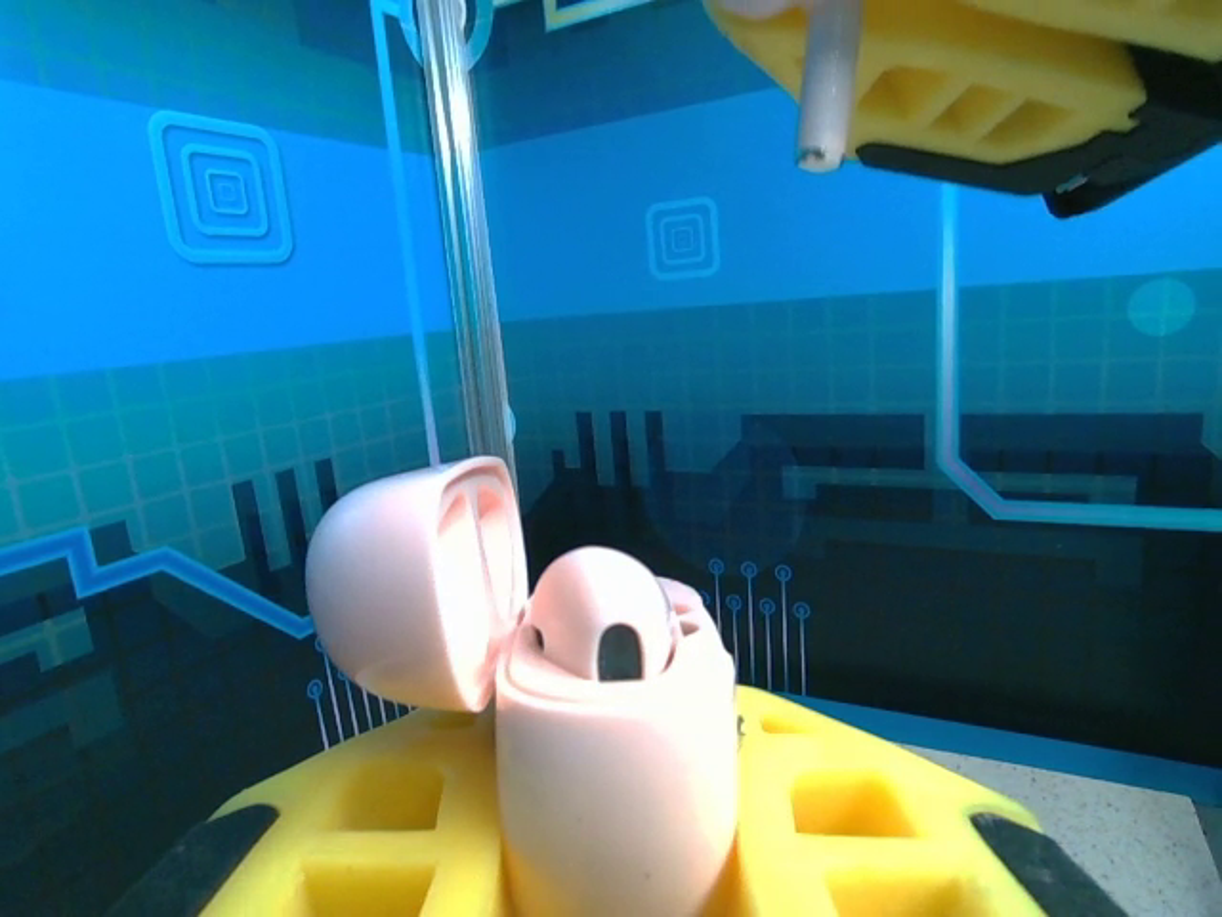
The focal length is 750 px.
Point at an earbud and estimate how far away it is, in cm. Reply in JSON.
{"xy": [600, 616], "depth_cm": 6.2}
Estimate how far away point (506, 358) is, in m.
0.88
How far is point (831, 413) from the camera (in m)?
0.71
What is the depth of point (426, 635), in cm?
6.4
